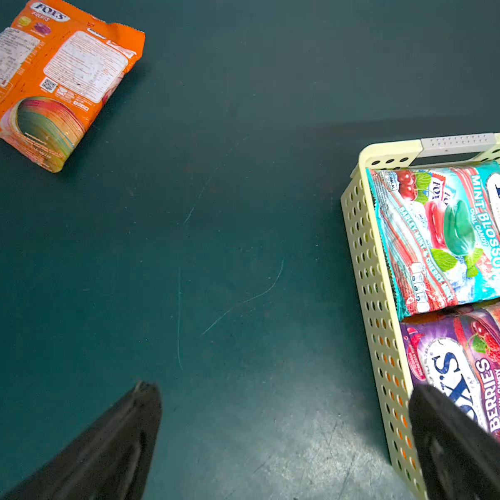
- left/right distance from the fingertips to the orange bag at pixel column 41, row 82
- left 24.9 centimetres
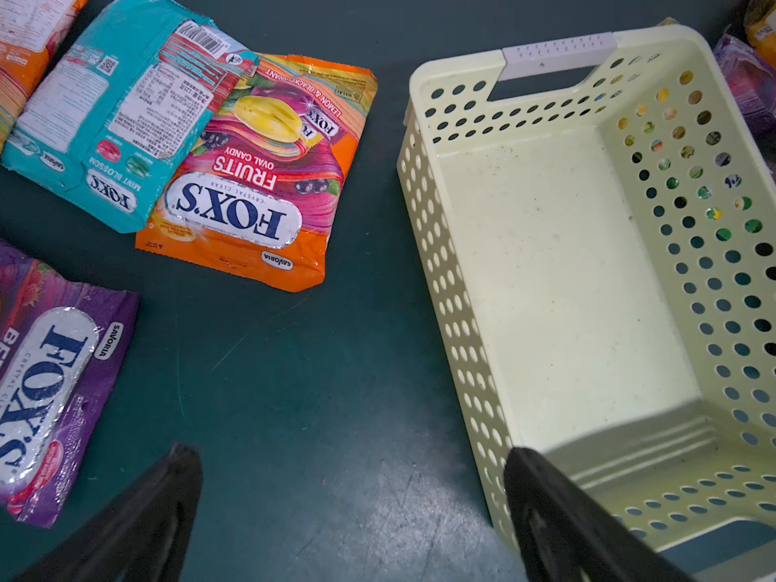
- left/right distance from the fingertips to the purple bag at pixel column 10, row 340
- left 20.2 centimetres
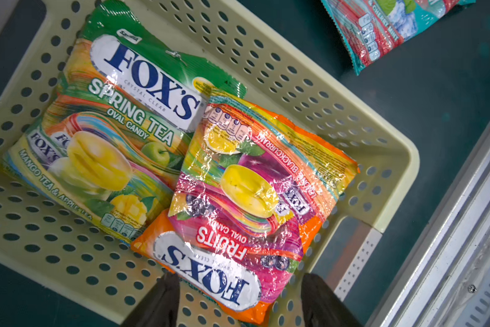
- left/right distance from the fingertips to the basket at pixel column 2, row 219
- left 17.0 centimetres
